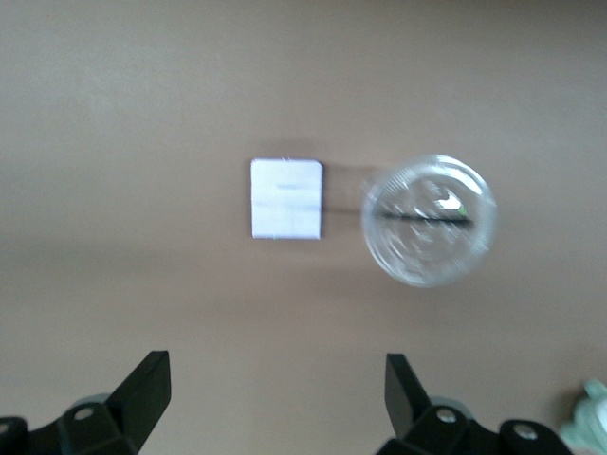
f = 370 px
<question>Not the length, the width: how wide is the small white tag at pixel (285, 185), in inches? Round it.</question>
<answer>3</answer>
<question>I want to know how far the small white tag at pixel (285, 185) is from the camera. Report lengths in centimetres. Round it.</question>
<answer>39</answer>
